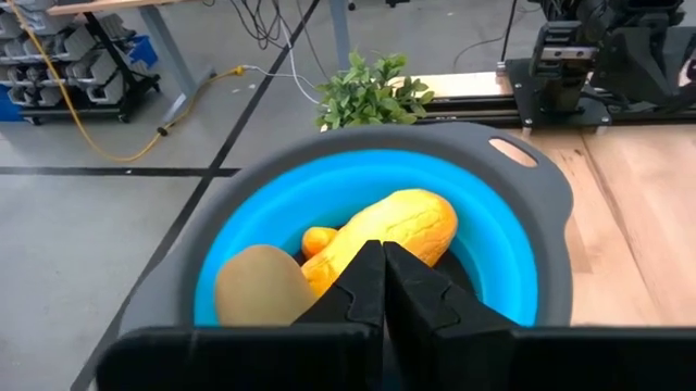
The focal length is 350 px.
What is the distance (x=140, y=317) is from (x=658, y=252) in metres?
0.503

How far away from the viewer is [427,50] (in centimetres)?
262.9

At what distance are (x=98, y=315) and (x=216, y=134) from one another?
1197 mm

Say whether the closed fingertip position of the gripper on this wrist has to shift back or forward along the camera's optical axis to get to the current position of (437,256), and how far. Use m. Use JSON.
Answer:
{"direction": "forward", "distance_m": 0.109}

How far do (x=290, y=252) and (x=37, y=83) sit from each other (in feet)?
9.590

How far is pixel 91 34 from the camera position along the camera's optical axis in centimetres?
226.0

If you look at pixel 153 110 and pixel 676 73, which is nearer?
pixel 676 73

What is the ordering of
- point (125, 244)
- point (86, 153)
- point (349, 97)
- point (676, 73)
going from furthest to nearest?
point (86, 153)
point (125, 244)
point (349, 97)
point (676, 73)

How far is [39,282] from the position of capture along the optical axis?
1.591 metres

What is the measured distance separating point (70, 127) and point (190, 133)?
1023 millimetres

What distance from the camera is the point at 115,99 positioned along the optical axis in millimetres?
2398

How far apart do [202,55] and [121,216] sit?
1777 mm

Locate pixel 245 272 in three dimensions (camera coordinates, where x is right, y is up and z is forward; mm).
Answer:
(-55, -38, 184)

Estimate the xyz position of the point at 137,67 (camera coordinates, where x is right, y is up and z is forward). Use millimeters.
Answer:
(-1618, 995, 2643)

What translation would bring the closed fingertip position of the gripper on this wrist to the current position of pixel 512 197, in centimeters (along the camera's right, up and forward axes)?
(7.8, 2.0, 8.2)

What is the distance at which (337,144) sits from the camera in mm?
249

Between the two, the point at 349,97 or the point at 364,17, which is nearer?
the point at 349,97

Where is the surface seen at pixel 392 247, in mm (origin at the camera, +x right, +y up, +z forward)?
(12, -14, 101)

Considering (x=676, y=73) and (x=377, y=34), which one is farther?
(x=377, y=34)

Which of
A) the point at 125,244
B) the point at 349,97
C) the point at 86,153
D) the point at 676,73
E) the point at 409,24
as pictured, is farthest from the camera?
the point at 409,24

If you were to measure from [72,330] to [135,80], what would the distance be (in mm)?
1852

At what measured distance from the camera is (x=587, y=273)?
0.390m

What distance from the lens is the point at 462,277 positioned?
0.224 meters

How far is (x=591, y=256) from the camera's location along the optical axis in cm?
40.2

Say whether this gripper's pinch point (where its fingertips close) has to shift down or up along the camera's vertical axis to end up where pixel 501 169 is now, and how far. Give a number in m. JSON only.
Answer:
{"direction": "up", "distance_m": 0.035}

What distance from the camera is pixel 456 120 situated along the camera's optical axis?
0.588 metres

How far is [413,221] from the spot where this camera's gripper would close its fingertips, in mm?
106
